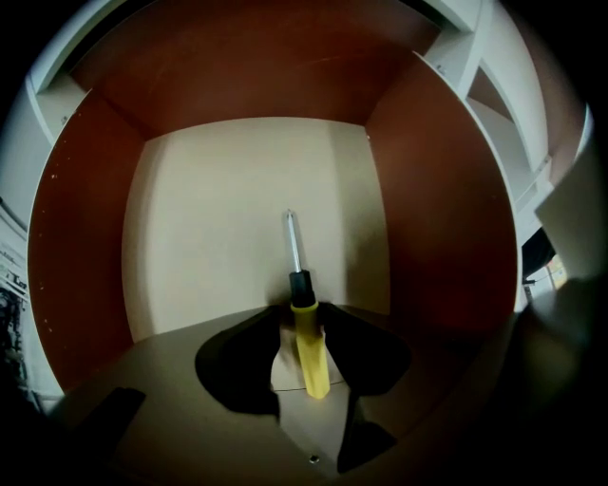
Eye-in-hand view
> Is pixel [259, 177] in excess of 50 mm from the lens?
Yes
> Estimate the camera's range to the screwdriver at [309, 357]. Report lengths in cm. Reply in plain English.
The screwdriver at [309, 357] sits 9.5 cm from the camera.
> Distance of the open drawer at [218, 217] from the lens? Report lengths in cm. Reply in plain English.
The range from the camera to the open drawer at [218, 217] is 10.4 cm.
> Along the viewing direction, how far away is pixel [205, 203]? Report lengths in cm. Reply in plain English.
Measured from the camera, pixel [205, 203] is 10.4 cm away.
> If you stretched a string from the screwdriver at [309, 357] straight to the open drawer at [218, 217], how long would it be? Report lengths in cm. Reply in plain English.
In the real scene, the screwdriver at [309, 357] and the open drawer at [218, 217] are separated by 13.3 cm, point to point.
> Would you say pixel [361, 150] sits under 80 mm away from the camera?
No
